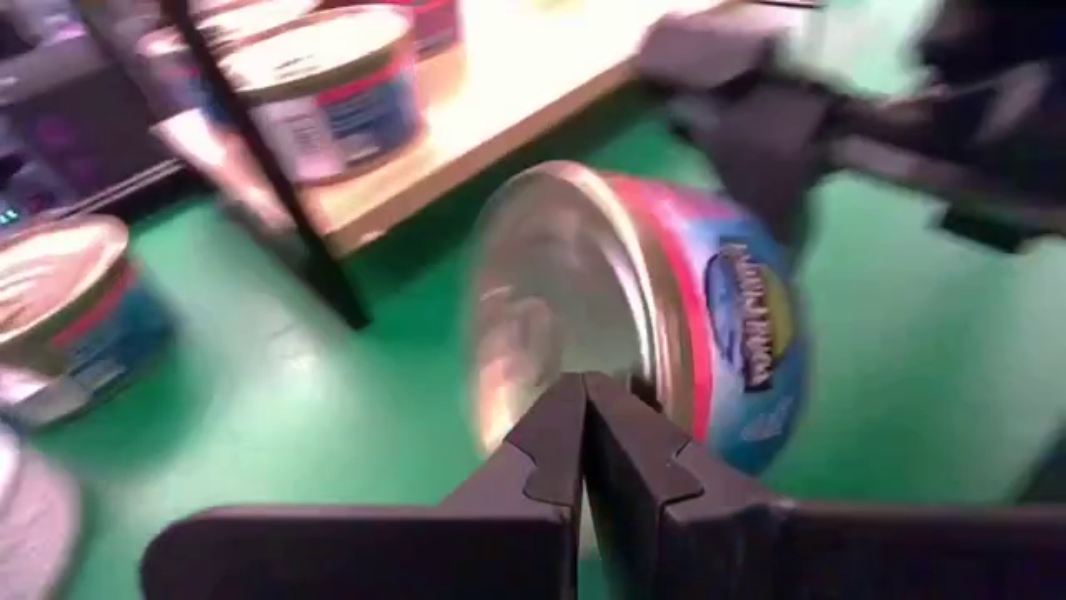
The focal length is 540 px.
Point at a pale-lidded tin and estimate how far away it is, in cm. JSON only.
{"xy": [635, 272], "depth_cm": 9.8}
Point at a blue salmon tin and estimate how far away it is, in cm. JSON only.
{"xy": [87, 327], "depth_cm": 19.9}
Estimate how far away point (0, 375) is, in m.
0.188
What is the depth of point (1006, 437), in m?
0.147
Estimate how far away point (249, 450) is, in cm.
18.7
